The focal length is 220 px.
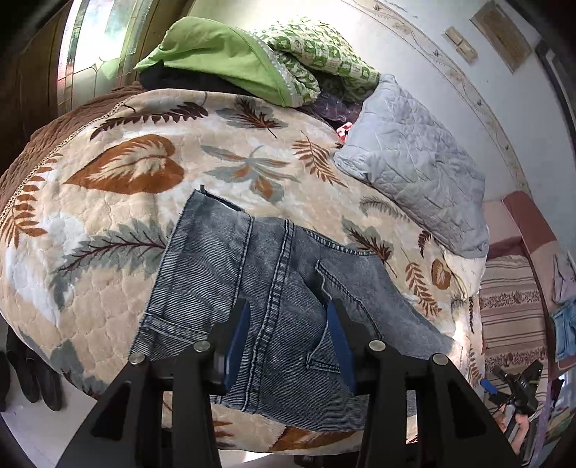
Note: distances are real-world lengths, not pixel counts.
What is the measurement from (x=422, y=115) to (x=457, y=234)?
1.251ft

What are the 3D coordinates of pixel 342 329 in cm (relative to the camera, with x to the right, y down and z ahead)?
(2.4, 3.6, 9.0)

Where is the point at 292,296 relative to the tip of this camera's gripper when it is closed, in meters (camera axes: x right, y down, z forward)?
(0.005, 0.008, 0.061)

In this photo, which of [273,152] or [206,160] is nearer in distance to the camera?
[206,160]

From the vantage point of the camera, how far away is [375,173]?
19.46 inches

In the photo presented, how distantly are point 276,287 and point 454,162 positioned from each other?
70.3 centimetres

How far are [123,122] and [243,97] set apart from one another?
0.25 m

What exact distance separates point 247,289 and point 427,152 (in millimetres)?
603

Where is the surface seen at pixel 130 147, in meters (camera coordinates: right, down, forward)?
(-0.199, -0.128, 0.208)

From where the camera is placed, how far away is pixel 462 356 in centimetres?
38.1

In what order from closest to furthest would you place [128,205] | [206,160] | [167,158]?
1. [128,205]
2. [167,158]
3. [206,160]

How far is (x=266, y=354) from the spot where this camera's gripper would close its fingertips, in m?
0.05

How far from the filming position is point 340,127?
586 millimetres

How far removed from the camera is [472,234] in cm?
51.6

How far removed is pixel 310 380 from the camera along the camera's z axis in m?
0.14

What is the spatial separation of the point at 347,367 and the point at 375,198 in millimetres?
514

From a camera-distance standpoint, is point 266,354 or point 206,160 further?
point 206,160

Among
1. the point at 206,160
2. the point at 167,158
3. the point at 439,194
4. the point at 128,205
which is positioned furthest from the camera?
the point at 439,194

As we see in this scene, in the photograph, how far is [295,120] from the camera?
1.605 ft

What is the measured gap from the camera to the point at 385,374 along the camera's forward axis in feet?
0.19

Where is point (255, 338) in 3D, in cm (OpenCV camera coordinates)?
(-2.3, 6.6, 15.1)

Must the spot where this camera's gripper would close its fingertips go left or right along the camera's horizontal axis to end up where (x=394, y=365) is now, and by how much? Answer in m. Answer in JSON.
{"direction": "right", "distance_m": 0.038}

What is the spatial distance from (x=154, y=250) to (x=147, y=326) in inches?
3.29

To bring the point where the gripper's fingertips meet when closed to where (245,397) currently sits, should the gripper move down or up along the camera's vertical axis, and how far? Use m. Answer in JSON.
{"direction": "down", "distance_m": 0.063}

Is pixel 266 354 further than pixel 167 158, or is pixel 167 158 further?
pixel 167 158

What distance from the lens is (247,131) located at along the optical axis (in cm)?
38.2

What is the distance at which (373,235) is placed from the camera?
0.41 m
